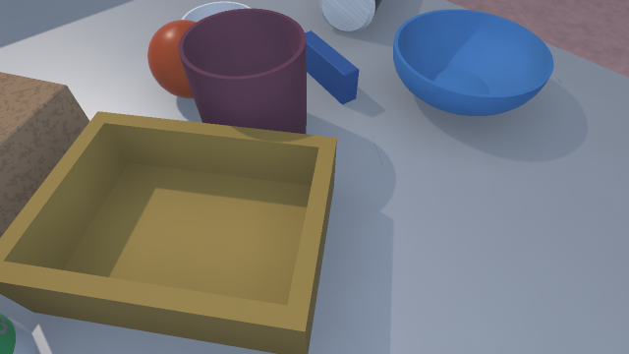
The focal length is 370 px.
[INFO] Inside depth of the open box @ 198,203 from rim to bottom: 0.04 m
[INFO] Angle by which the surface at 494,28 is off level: 81 deg
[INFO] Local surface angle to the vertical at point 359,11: 0 deg
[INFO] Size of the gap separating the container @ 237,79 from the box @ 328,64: 0.03 m
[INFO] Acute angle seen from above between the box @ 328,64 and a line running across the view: 56 deg
